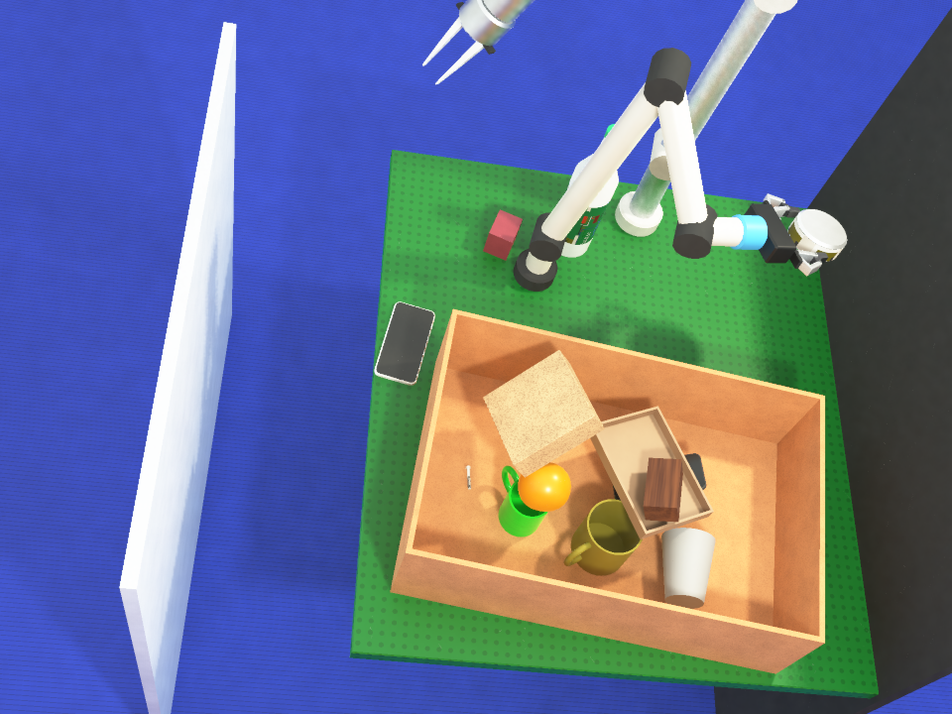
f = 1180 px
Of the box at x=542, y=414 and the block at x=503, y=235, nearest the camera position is the box.
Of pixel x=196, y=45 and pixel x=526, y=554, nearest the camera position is pixel x=526, y=554.
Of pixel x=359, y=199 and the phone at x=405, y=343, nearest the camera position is the phone at x=405, y=343.
